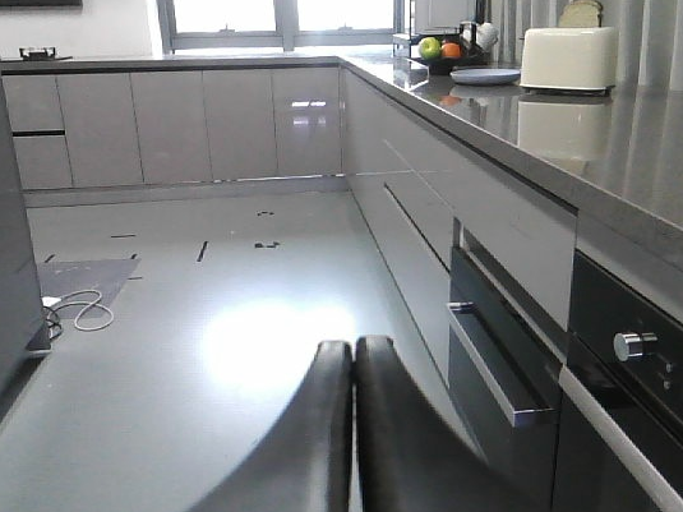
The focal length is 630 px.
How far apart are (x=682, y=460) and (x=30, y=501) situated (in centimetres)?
138.4

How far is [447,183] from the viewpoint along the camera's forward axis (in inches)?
58.86

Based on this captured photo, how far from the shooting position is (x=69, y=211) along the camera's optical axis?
3682mm

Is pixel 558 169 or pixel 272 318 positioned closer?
pixel 558 169

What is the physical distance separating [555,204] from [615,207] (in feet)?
0.59

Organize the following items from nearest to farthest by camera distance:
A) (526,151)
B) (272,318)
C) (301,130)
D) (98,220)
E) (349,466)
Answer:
(349,466), (526,151), (272,318), (98,220), (301,130)

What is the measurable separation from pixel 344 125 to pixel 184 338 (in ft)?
6.46

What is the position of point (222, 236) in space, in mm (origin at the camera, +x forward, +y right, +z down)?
(3186, -597, -97)

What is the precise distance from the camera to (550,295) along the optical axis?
0.94 meters

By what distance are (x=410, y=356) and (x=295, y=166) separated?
2146 millimetres

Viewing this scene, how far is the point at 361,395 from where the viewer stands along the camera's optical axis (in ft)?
0.32

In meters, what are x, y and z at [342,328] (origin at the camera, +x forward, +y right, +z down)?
(2.206, 0.004, 0.252)

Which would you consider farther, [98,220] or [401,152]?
[98,220]

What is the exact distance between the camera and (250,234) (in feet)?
10.49

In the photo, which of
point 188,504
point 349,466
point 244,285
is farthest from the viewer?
point 244,285

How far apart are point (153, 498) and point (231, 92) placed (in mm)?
2685

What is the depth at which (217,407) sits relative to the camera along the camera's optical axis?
1794mm

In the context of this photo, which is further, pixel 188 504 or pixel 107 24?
pixel 107 24

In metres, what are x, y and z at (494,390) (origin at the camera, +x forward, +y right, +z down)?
(1.171, 0.280, 0.245)

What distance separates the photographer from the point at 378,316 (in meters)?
2.29

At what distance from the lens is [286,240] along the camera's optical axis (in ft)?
10.15

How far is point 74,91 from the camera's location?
357.3 cm

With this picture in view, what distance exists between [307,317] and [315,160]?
1805 mm
